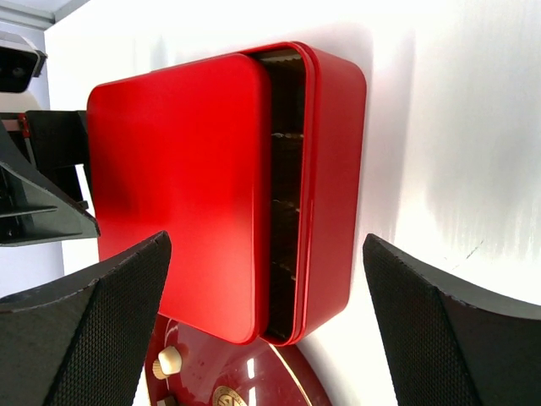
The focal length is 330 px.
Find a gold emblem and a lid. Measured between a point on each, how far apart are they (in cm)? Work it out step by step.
Gold emblem: pixel (224, 392), depth ≈ 34.9 cm
Lid: pixel (179, 135), depth ≈ 21.6 cm
Offset in the image plane ≈ 24.6 cm
Depth offset = 34.9 - 21.6 = 13.3 cm
Distance = √(offset in the image plane² + depth offset²) = √(24.6² + 13.3²) = 28.0 cm
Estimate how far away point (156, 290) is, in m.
0.134
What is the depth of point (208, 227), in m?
0.210
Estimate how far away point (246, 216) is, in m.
0.190
